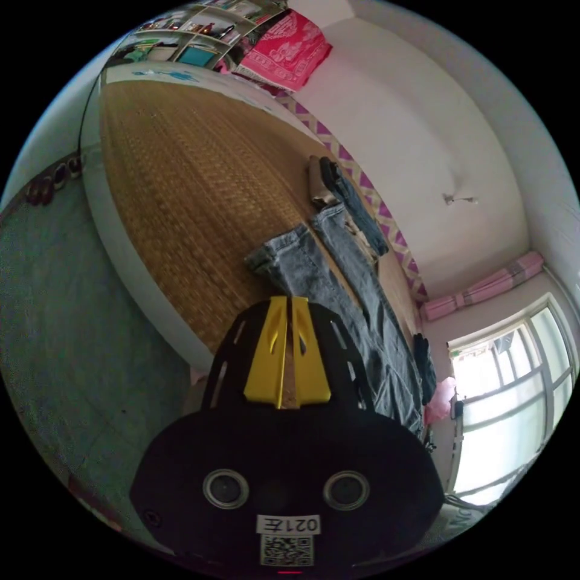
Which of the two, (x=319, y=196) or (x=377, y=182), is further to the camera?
(x=377, y=182)

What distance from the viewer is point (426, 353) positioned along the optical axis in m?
0.921

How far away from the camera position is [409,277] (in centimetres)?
212.9

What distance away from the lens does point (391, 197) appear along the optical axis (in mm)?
1671

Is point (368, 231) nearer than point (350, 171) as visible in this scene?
Yes

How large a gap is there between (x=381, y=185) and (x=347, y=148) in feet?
1.957

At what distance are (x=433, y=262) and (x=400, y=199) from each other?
975 millimetres

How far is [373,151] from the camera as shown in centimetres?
142.2

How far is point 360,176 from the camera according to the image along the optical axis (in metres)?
1.662

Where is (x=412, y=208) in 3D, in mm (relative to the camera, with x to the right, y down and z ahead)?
(1457, -1056, 1628)

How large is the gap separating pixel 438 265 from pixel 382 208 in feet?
3.722

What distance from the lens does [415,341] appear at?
1.046 metres

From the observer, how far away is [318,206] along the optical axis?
486 mm

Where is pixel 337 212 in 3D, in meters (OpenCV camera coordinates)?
(0.129, -0.241, 0.463)

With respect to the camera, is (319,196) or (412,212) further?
(412,212)

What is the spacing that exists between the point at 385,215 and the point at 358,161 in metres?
0.749

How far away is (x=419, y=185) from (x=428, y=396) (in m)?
2.149

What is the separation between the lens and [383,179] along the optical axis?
1.587m

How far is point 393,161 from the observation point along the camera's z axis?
1.404 metres

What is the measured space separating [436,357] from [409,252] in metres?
1.401

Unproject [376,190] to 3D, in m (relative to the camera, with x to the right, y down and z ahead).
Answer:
(0.995, -1.256, 1.701)
